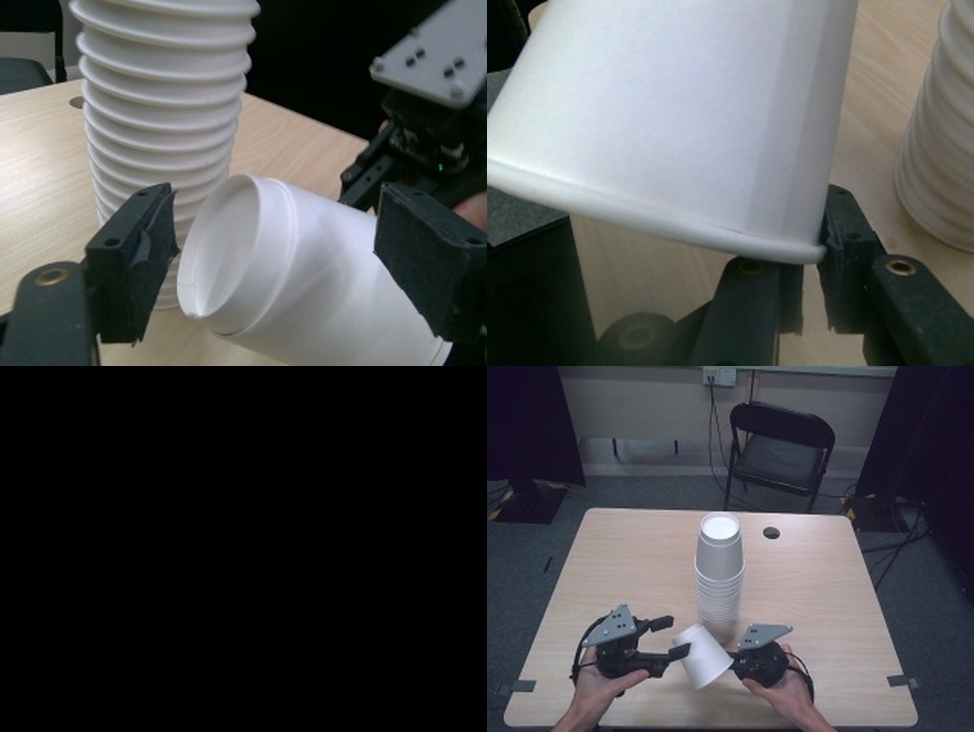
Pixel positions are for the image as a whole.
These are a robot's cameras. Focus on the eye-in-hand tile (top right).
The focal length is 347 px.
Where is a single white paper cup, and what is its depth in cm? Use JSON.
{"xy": [661, 120], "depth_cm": 6.5}
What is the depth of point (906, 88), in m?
0.24
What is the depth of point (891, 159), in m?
0.21
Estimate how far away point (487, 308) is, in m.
0.30
